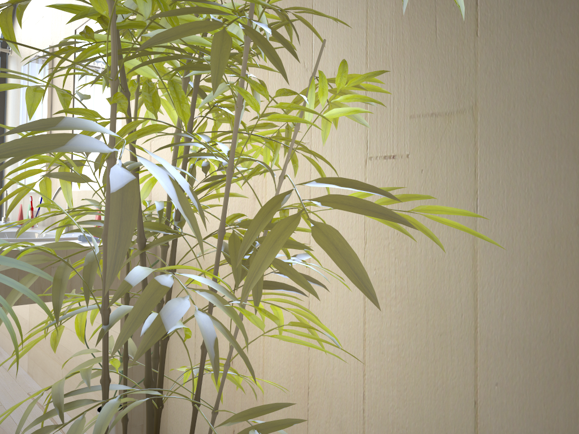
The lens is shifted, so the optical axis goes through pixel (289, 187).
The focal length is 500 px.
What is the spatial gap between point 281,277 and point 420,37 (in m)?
0.69

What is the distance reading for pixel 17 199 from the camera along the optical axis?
0.88 m

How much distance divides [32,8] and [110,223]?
11.9 feet

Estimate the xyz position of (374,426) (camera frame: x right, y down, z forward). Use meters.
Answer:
(0.18, 0.52, 1.09)

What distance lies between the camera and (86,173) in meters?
2.49

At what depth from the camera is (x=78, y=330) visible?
2.73ft

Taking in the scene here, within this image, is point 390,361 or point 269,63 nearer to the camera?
point 390,361

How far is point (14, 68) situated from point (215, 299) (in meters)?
3.83

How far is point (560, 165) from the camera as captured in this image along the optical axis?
82cm

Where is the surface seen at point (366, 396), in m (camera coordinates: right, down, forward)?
(0.17, 0.46, 1.11)

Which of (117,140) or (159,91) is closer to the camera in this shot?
(117,140)

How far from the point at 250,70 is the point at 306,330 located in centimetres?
75

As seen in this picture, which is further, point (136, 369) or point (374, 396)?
point (136, 369)

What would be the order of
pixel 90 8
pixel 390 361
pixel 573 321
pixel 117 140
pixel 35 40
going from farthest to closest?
1. pixel 35 40
2. pixel 390 361
3. pixel 573 321
4. pixel 117 140
5. pixel 90 8

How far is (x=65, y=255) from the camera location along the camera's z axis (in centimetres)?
167

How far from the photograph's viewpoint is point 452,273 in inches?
37.7

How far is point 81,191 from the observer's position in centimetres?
253

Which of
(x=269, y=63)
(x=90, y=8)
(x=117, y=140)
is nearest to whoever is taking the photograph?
(x=90, y=8)

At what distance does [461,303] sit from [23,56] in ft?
11.7

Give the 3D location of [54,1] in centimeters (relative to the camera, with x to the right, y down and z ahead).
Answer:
(-140, -111, 298)

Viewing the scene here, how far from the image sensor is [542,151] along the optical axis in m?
0.84

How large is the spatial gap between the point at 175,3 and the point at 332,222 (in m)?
0.67

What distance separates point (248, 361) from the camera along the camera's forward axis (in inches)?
21.1
